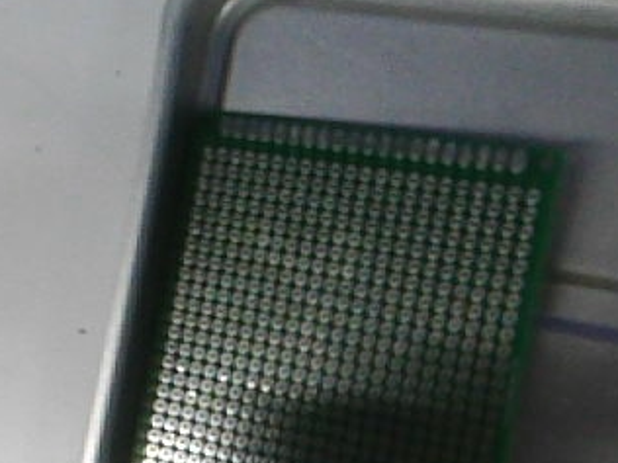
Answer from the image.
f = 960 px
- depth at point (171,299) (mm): 163
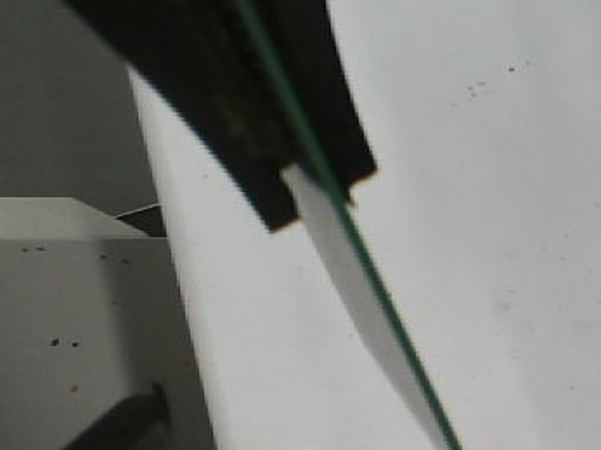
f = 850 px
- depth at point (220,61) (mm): 103
